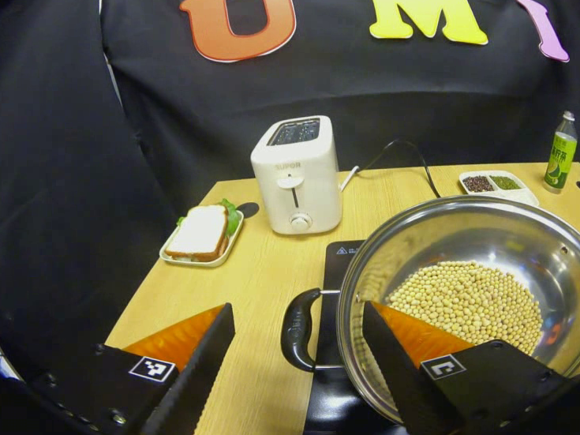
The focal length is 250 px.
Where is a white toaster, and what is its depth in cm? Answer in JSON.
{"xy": [297, 174], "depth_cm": 33.7}
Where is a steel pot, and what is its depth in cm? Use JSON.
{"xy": [494, 245], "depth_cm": 21.1}
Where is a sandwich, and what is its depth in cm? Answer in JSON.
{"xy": [202, 234], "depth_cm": 37.6}
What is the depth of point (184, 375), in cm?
6.6
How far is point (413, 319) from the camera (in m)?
0.116
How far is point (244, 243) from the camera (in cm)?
40.1
